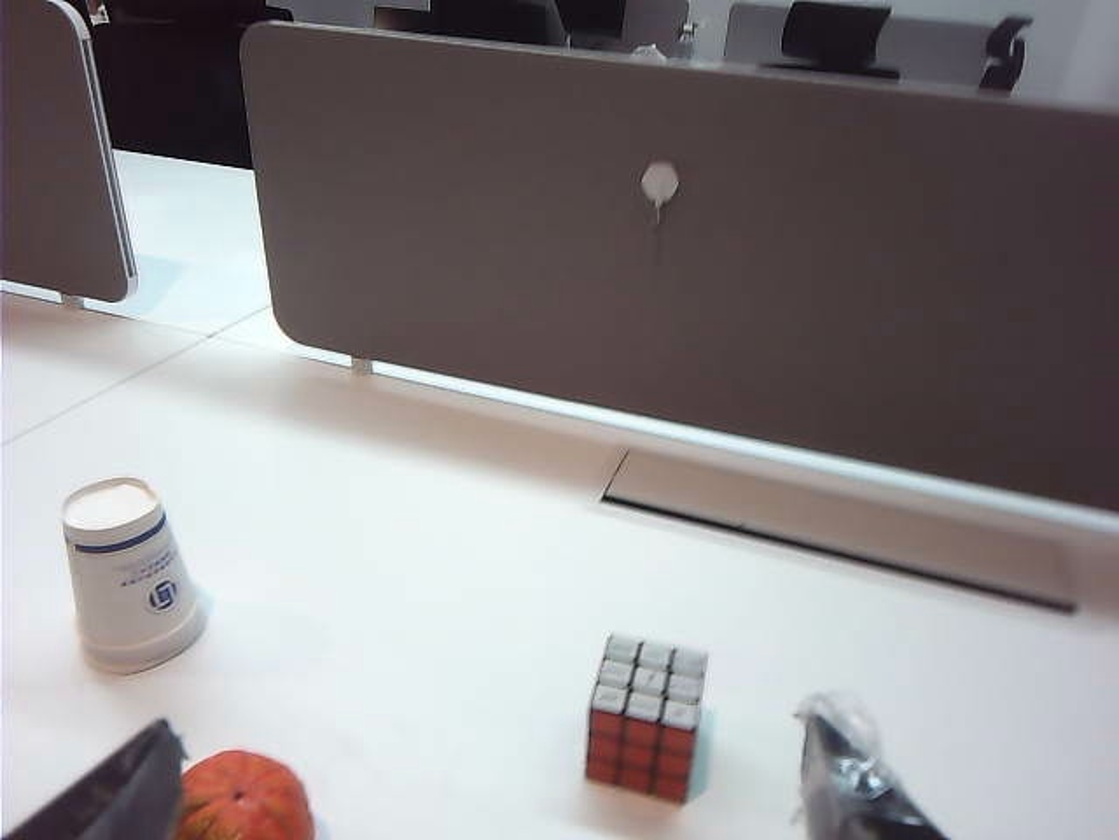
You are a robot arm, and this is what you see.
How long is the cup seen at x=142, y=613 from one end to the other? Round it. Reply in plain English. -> Along its longest axis, the cup seen at x=142, y=613 measures 12 centimetres.
